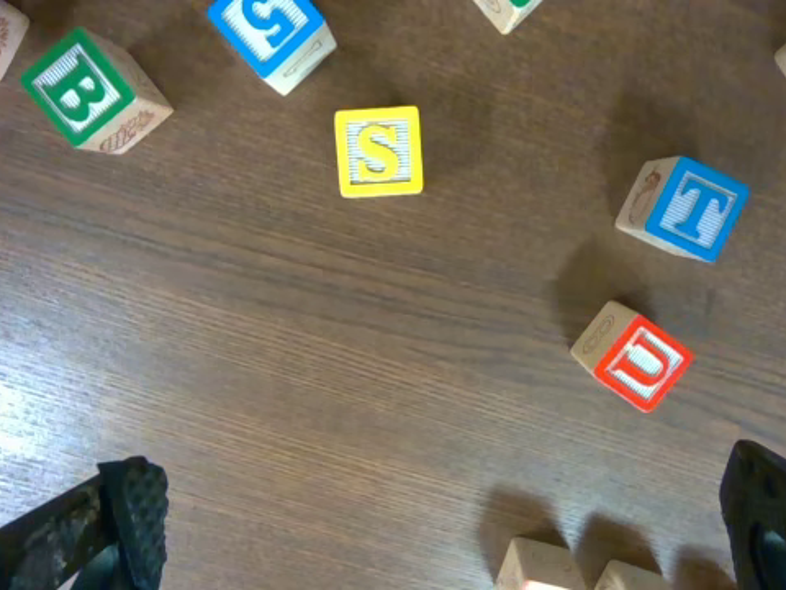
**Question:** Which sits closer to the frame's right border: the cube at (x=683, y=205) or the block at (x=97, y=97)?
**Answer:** the cube

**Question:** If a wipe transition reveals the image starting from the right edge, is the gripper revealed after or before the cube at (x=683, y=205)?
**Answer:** after

